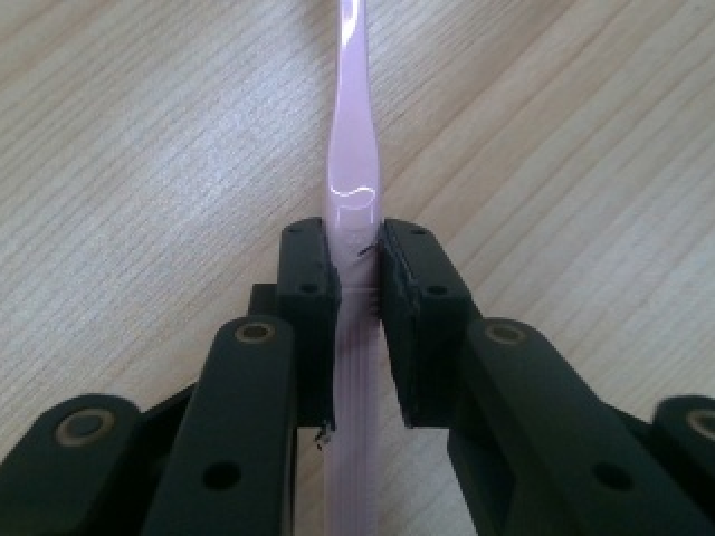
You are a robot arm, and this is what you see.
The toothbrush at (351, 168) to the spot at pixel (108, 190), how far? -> 6.8 cm
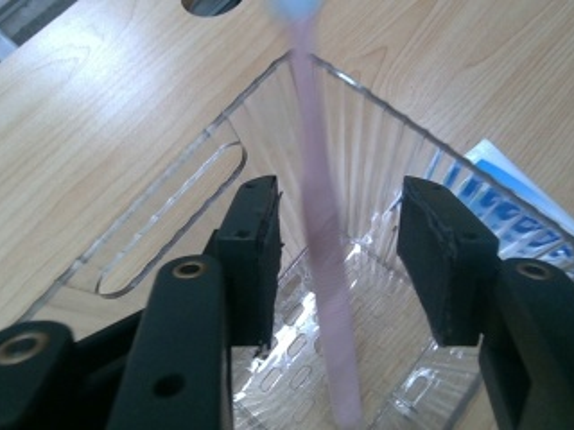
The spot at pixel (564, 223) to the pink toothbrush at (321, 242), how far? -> 11.2 cm
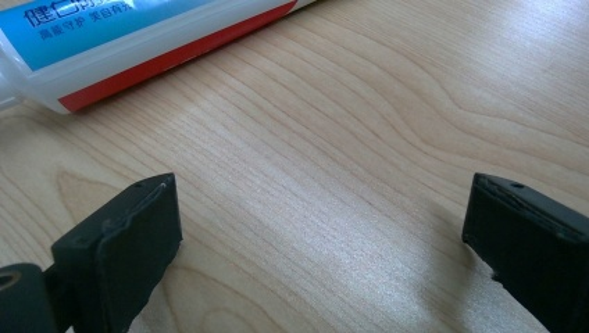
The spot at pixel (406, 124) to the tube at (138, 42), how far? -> 10.8 cm
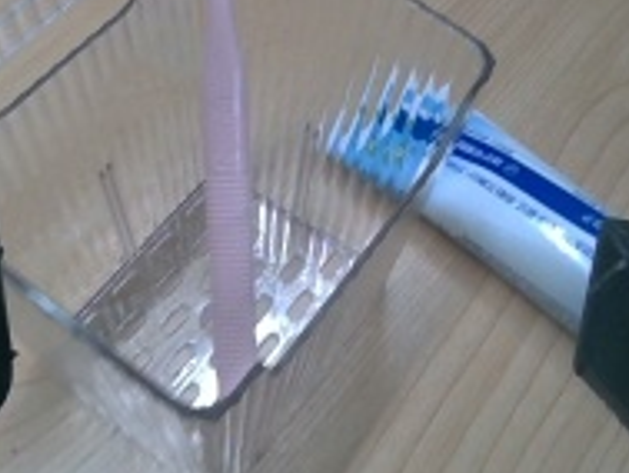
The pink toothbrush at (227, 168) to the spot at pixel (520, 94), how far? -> 16.9 cm
